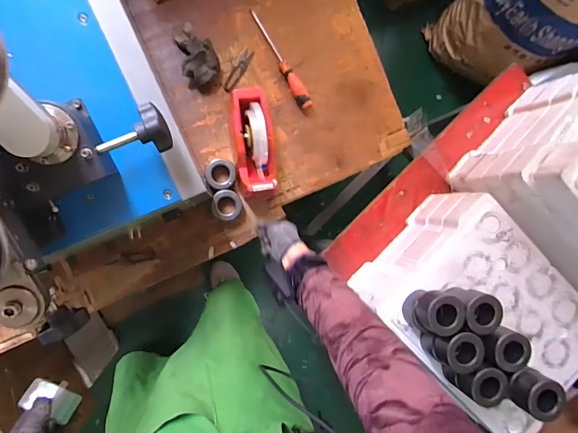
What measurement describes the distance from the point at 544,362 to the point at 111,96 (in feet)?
2.749

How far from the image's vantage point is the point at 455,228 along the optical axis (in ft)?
2.064

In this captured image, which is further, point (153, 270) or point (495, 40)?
point (495, 40)

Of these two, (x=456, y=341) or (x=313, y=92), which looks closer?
(x=456, y=341)

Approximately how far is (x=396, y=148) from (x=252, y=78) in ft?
1.125

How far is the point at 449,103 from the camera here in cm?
144.9

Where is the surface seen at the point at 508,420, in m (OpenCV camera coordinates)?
(0.390, 0.365, 0.660)

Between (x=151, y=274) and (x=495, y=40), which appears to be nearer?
(x=151, y=274)

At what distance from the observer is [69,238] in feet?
1.705

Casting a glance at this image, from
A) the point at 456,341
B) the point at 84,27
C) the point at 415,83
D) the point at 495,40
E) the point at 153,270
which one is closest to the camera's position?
the point at 84,27

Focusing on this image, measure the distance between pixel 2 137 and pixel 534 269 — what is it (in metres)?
0.803

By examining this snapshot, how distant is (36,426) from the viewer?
397 mm

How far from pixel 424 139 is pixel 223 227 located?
45.0cm

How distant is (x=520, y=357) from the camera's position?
0.568 metres

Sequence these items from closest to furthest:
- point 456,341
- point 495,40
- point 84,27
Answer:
point 84,27 → point 456,341 → point 495,40

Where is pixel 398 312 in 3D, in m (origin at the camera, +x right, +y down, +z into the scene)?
(0.181, 0.160, 0.607)

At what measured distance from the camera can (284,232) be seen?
638 millimetres

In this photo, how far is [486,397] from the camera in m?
0.563

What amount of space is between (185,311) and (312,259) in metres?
0.935

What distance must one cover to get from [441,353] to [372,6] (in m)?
1.246

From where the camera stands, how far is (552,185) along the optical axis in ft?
1.870

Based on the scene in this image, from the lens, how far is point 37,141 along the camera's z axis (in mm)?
387

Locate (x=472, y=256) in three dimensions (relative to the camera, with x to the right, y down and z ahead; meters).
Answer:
(0.309, 0.068, 0.627)
